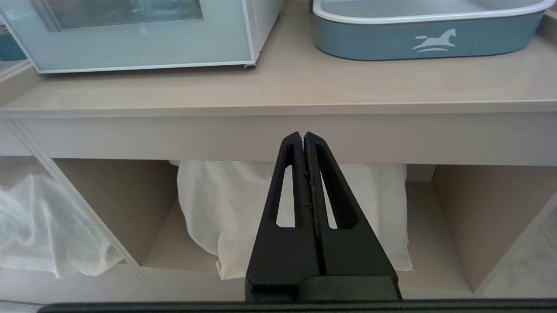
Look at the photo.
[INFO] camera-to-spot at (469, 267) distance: 64 cm
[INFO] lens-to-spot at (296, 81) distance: 40 cm
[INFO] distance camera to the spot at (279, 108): 35 cm
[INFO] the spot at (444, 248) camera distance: 70 cm
